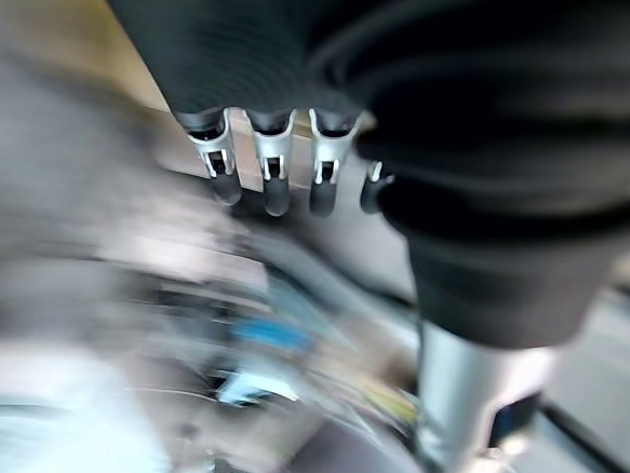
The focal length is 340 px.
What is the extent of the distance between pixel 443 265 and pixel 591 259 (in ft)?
0.074

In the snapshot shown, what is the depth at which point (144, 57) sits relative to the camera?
2.63 inches

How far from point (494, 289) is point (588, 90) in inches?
1.37

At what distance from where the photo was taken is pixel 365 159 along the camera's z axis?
6.9 centimetres

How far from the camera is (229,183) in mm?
165

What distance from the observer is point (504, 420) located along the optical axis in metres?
0.098

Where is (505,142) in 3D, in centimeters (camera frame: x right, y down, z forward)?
(2.6, -1.3, 4.7)

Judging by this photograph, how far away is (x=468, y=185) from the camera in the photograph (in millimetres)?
52

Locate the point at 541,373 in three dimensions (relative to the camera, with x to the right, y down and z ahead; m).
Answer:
(0.055, 0.033, 0.077)

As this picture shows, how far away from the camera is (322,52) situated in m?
0.055

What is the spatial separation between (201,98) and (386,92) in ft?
0.138

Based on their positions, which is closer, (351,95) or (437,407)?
(351,95)

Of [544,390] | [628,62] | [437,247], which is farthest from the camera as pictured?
[544,390]

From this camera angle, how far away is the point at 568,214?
2.01 inches

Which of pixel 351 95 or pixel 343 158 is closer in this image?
pixel 351 95

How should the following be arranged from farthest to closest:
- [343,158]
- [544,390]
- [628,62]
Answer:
[343,158] > [544,390] > [628,62]

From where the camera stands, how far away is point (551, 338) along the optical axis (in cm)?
7.0

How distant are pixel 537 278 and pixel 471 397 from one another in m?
0.050

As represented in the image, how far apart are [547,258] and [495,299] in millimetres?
16

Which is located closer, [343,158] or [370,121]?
[370,121]

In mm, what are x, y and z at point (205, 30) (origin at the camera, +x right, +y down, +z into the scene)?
(-17, -32, 56)

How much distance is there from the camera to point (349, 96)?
6.3 centimetres
